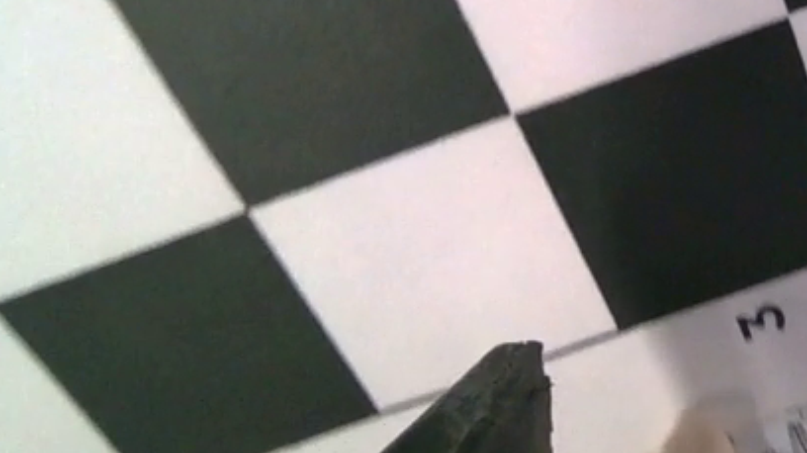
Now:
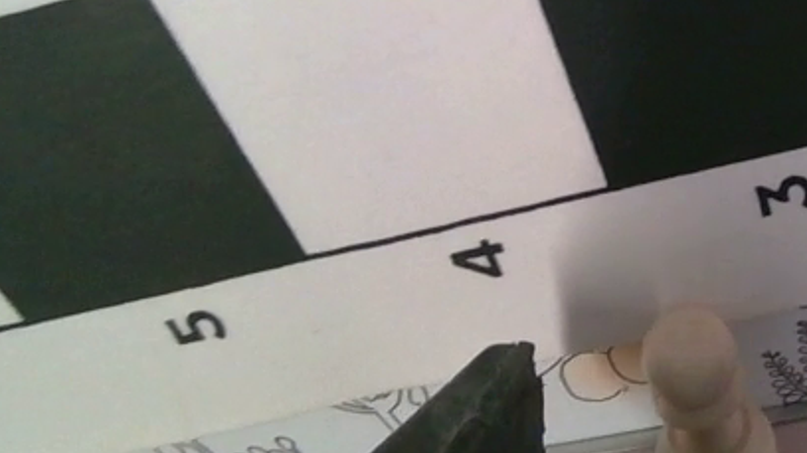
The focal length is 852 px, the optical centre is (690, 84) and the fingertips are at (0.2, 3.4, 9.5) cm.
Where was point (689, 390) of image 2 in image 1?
out of view
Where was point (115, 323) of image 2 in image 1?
out of view
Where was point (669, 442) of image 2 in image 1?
out of view
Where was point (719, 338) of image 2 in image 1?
[722, 443]
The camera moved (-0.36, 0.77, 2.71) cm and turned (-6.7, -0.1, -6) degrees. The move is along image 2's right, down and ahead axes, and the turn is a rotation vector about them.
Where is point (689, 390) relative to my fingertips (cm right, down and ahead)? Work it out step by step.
In image 1: out of view, so can't triangulate
Depth by eye ≈ 9.8 cm
Right of the camera = (x − centre x) × depth / focal length = (689 − 690) × 9.8 / 852 = 0.0 cm
Down from the camera = (y − centre y) × depth / focal length = (390 − 84) × 9.8 / 852 = 3.5 cm
From the fingertips = (right, down, depth) − fingertips = (0.0, 3.5, 9.8) − (0.2, 3.4, 9.5) = (-0.2, 0.1, 0.3) cm
Between the fingers? yes
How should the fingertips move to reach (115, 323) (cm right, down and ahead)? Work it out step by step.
In image 1: out of view, so can't triangulate
Depth by eye ≈ 10.3 cm
Right of the camera = (x − centre x) × depth / focal length = (115 − 690) × 10.3 / 852 = -7.0 cm
Down from the camera = (y − centre y) × depth / focal length = (323 − 84) × 10.3 / 852 = 2.9 cm
From the fingertips = (right, down, depth) − fingertips = (-7.0, 2.9, 10.3) − (0.2, 3.4, 9.5) = (-7.2, -0.5, 0.8) cm
Between the fingers? no
